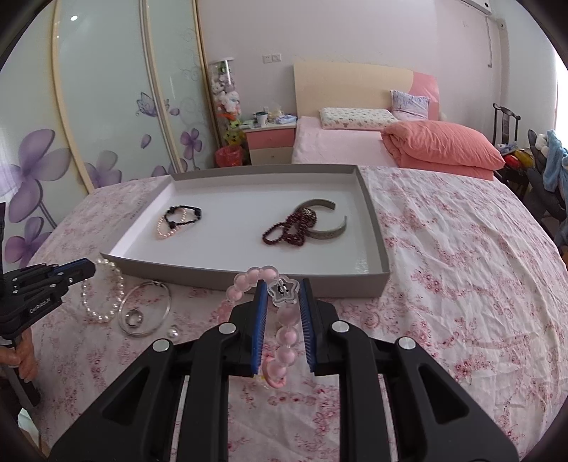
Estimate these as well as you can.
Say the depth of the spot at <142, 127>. Approx. 109.0 cm
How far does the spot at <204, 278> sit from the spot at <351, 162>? Approx. 108.5 cm
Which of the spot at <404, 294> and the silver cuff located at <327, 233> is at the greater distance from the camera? The silver cuff located at <327, 233>
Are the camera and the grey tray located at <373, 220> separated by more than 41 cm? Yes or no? No
